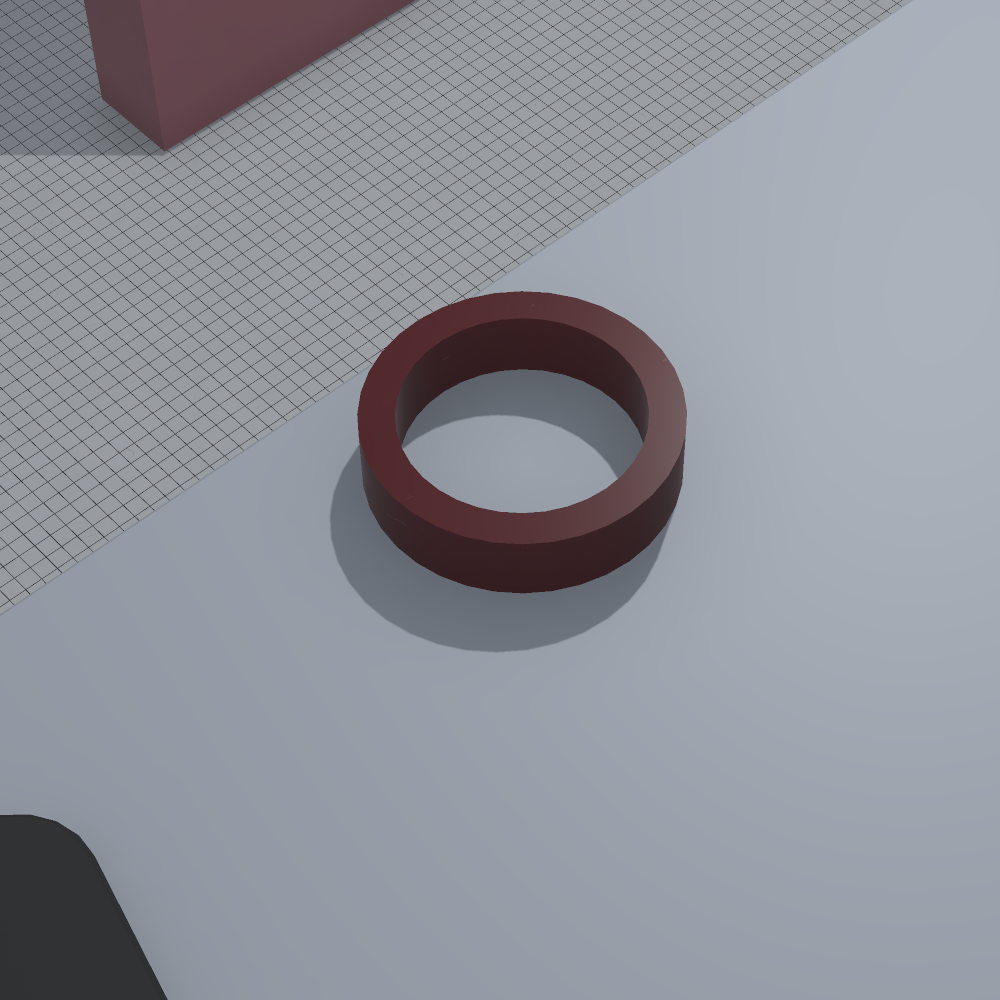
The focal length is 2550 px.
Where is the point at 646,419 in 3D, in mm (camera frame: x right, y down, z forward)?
(44, -24, 772)

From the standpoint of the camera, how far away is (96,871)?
26.94 inches

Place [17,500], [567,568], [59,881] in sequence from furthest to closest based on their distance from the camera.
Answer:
[17,500], [567,568], [59,881]

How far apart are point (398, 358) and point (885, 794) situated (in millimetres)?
198

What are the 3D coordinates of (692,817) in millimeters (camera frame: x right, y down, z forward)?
(53, 88, 703)

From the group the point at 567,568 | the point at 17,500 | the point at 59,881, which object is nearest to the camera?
the point at 59,881

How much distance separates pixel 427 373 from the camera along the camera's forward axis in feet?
2.58

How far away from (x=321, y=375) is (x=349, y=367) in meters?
0.02

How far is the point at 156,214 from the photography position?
1716mm

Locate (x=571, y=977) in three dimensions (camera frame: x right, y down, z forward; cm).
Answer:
(1.9, 12.6, 67.4)

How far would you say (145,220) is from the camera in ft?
5.62

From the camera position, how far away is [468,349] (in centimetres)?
79.1

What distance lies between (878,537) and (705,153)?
169 mm

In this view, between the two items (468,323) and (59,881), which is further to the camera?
(468,323)

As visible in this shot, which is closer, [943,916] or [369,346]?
[943,916]

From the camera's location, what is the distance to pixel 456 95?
1.78m

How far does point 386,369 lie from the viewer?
30.46 inches

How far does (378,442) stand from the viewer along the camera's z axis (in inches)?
29.77

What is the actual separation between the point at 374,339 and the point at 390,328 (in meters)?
0.01

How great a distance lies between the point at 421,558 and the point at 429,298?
0.92 m

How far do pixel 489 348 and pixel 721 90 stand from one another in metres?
1.03

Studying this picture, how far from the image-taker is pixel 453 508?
740mm

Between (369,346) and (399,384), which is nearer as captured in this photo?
(399,384)
